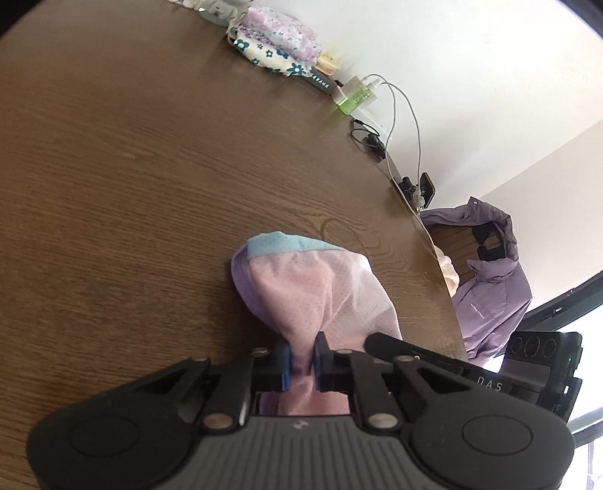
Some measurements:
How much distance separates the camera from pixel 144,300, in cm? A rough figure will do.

13 cm

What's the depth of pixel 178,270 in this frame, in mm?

156 mm

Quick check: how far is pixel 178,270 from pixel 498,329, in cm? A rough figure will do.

94 cm

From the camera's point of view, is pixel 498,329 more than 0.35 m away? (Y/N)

Y

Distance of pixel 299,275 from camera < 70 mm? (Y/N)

N

